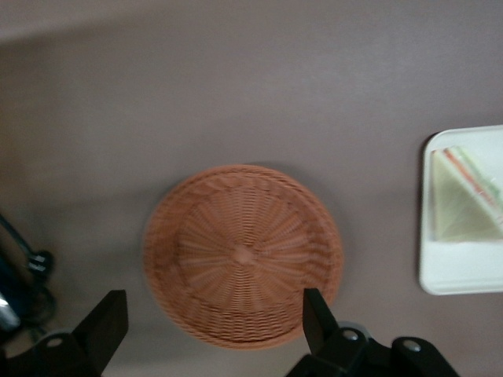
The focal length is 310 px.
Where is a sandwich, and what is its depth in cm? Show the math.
Pixel: (467, 200)
Opposite edges: (466, 149), (469, 241)
Size in the image = √((469 - 466)² + (241 - 149)²) = 92 px
Actual size ≈ 14.6 cm
Depth = focal length × actual size / size in the image = 310 × 14.6 / 92 = 49.2 cm
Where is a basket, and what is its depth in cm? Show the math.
Pixel: (240, 237)
Opposite edges: (179, 324), (304, 187)
Size in the image = √((304 - 179)² + (324 - 187)²) = 185 px
Actual size ≈ 28.9 cm
Depth = focal length × actual size / size in the image = 310 × 28.9 / 185 = 48.4 cm
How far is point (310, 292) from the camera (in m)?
0.14
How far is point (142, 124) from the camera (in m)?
0.47
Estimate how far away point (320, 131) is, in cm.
45.8
